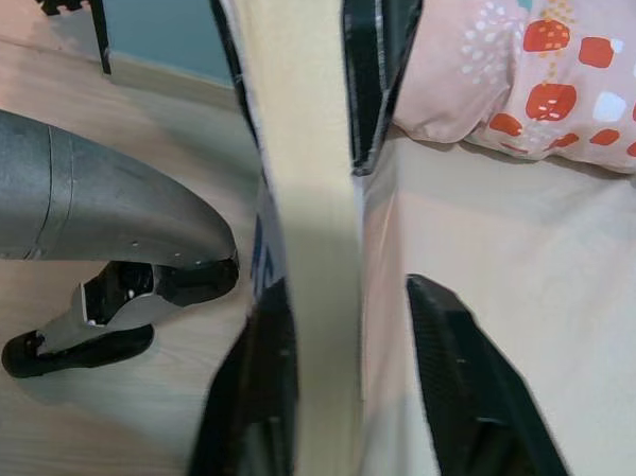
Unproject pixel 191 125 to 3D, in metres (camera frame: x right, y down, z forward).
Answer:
(-0.266, -0.236, 0.905)

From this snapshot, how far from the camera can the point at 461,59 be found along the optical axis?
33.5 centimetres

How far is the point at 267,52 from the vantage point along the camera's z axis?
7.1 cm

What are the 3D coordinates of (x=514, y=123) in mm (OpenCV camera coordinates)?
(162, -95, 356)

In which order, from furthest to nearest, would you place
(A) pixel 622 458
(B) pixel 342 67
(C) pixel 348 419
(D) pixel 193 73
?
(D) pixel 193 73
(A) pixel 622 458
(C) pixel 348 419
(B) pixel 342 67

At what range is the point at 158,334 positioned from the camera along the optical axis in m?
0.685

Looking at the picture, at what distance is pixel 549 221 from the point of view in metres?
0.378

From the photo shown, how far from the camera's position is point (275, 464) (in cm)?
7.2

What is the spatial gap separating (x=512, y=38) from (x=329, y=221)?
1.096 ft

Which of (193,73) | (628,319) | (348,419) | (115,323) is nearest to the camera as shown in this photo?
(348,419)

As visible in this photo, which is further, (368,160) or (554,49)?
(554,49)

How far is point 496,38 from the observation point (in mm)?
335

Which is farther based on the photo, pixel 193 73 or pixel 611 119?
pixel 193 73

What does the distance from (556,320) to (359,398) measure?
0.265 meters

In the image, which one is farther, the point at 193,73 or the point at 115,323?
the point at 193,73

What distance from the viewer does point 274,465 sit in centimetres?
7.2

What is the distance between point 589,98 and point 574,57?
0.035 meters

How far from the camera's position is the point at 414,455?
250mm

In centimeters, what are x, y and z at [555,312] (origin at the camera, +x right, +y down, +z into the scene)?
(17.5, 5.5, 31.9)

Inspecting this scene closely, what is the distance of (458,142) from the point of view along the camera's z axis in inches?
16.00

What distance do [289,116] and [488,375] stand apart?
5.6 centimetres

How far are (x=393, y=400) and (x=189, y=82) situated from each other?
828 millimetres

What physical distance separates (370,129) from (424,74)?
0.291 meters
